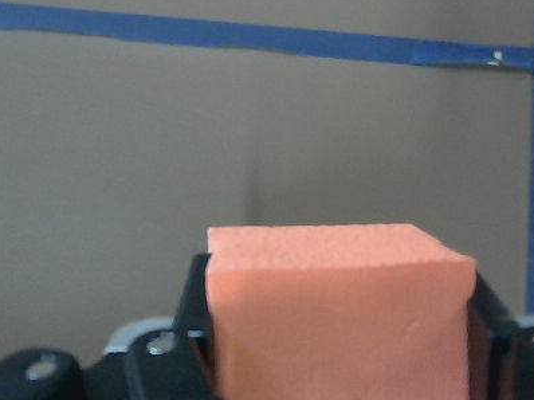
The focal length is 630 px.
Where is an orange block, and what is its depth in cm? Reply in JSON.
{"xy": [338, 320], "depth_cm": 12.1}
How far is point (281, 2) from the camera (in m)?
0.23
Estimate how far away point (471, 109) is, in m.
0.23
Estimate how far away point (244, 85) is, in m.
0.22
